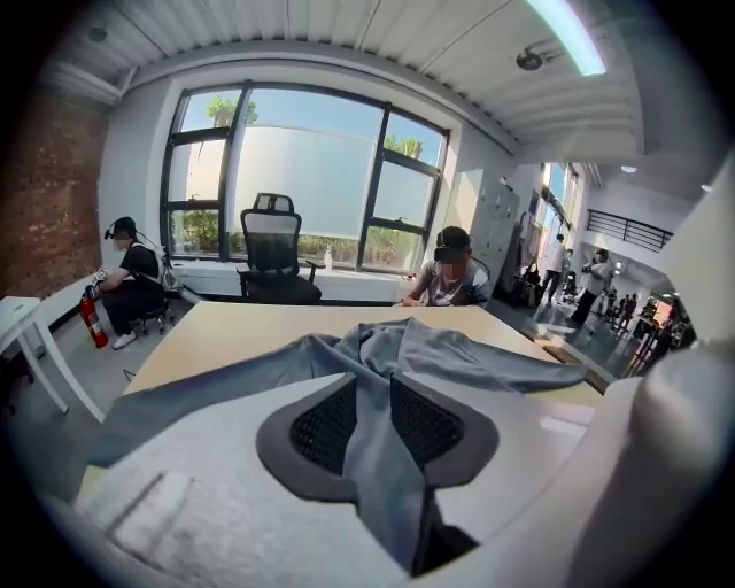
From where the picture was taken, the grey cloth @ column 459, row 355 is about 34 cm away.
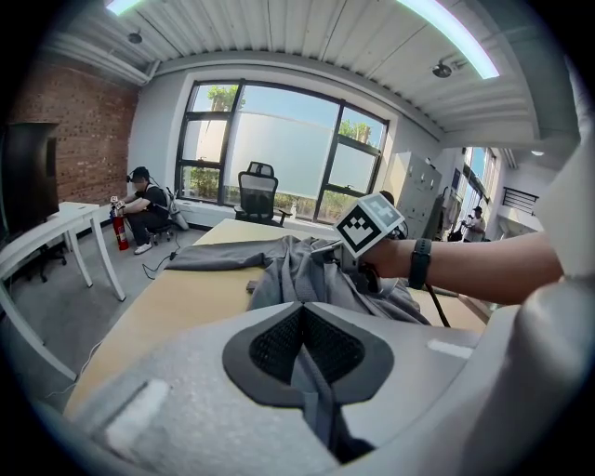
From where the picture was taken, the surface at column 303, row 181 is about 221 cm away.
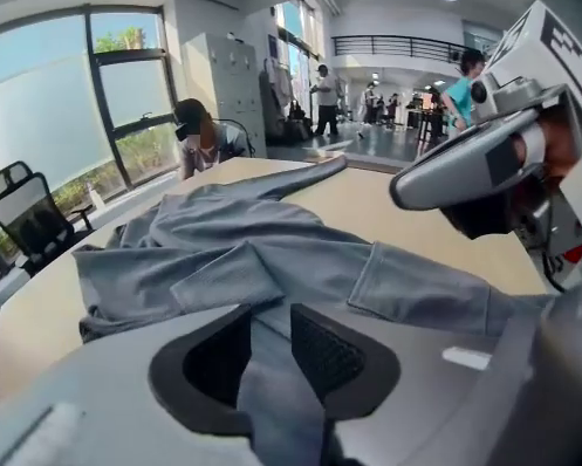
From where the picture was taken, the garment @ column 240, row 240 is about 27 cm away.
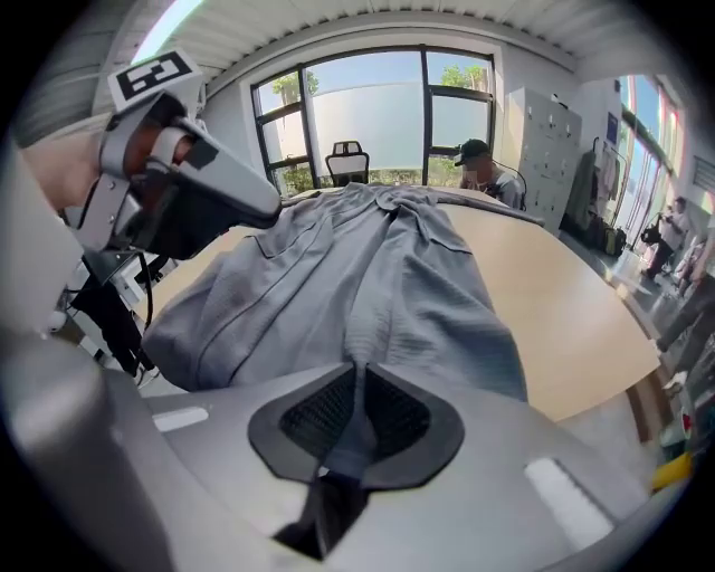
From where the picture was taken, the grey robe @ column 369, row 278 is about 19 cm away.
